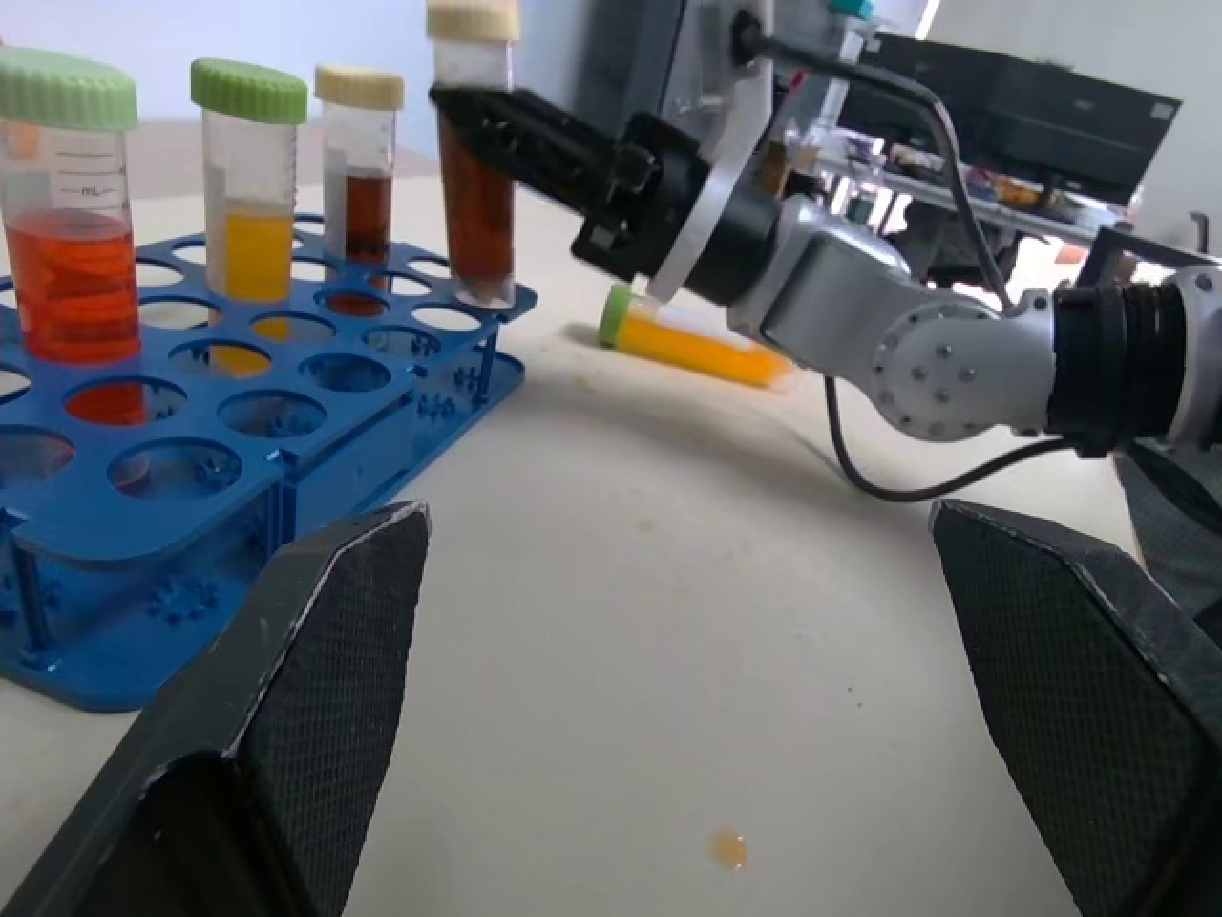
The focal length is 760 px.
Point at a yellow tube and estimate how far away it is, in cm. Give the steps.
Position in the image: (646, 329)
Opposite edges: (604, 312), (783, 379)
Span in the image = √((783 - 604)² + (379 - 312)²) = 191 px
True span ≈ 10.9 cm
Depth = focal length · true span / span in the image = 760 · 10.9 / 191 = 43.4 cm
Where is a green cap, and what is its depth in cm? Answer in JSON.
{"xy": [52, 90], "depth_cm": 17.1}
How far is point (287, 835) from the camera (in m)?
0.061
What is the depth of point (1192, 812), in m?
0.061
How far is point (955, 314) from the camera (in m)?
0.281
